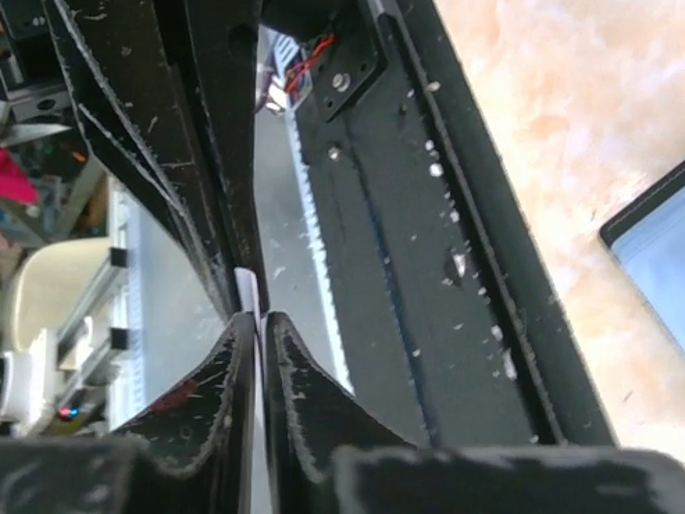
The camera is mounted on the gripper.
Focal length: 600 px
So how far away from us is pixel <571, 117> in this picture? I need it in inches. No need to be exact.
12 inches from the camera.
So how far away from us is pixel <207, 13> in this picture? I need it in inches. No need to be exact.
5 inches from the camera.
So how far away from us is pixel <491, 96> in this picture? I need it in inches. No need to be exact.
14 inches from the camera.
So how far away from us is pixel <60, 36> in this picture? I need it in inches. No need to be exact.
5 inches from the camera.
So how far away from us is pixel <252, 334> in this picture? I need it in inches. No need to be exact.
5 inches from the camera.
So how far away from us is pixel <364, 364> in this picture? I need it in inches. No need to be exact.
15 inches from the camera.
